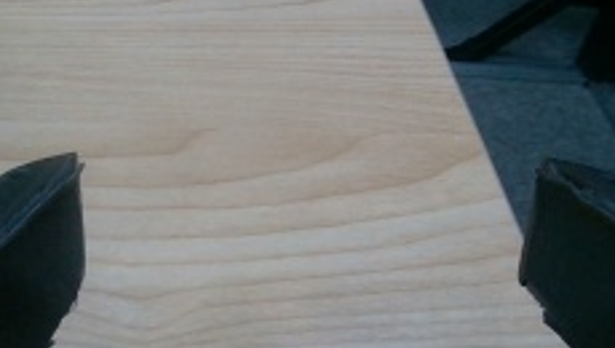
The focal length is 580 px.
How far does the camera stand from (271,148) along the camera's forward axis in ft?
0.614

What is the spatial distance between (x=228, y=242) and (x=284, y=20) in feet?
0.408

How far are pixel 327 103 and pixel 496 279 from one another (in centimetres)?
8.4

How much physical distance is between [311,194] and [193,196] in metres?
0.035

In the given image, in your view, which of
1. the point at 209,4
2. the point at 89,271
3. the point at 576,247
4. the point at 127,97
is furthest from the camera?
the point at 209,4

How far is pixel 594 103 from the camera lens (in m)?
1.288

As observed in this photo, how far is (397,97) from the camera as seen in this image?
0.214 meters

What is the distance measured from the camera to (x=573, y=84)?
1.331 metres

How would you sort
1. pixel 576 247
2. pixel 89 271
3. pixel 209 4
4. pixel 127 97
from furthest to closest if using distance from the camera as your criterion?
1. pixel 209 4
2. pixel 127 97
3. pixel 89 271
4. pixel 576 247

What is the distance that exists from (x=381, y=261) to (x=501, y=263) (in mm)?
33

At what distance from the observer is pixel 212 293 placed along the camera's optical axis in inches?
5.71

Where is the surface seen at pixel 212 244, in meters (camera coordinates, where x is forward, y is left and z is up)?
(0.156, 0.026, -0.019)

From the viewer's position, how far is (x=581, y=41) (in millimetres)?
1444

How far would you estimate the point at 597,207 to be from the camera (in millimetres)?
84

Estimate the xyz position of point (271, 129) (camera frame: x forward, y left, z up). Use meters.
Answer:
(0.195, 0.013, 0.015)

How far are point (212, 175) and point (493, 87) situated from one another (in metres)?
1.215

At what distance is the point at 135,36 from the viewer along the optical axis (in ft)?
0.754

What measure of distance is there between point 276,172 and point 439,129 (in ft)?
0.200

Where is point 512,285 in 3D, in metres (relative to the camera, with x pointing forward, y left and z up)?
(0.158, -0.052, -0.029)

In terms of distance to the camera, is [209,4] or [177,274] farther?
[209,4]

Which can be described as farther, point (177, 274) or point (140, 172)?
point (140, 172)

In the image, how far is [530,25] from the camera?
1253 mm

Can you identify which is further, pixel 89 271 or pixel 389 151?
pixel 389 151
